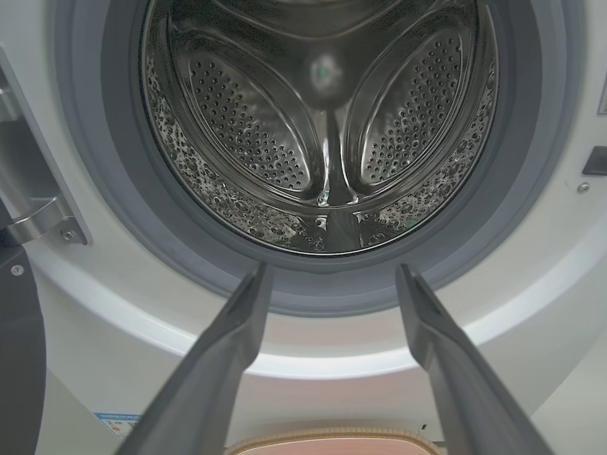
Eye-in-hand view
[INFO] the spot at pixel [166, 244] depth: 262 mm.
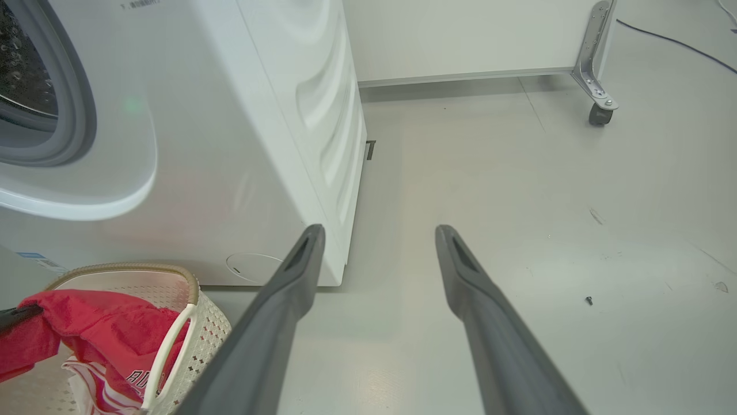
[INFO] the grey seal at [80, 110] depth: 256 mm.
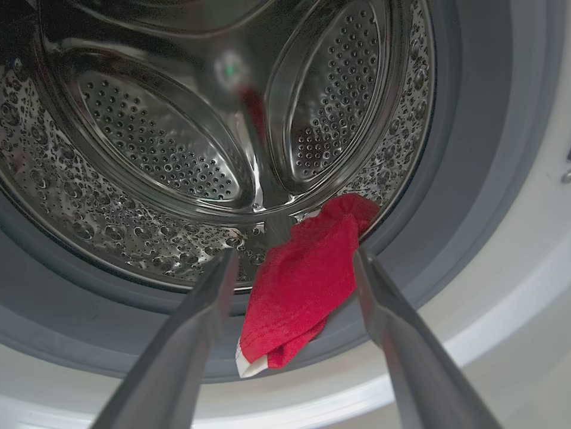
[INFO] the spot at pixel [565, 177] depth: 149 mm.
